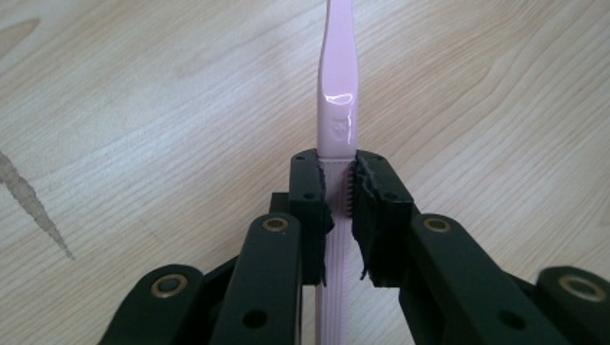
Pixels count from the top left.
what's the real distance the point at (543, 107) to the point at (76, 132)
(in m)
0.257 meters
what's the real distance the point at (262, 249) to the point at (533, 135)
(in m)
0.198 meters
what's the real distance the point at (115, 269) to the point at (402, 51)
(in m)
0.185 meters
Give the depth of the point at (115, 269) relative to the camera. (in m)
0.147 meters
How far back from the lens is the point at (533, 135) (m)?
0.190 meters
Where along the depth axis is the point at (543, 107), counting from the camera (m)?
0.191 meters
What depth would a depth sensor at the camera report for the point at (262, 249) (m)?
0.065 meters
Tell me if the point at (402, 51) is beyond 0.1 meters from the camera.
Yes
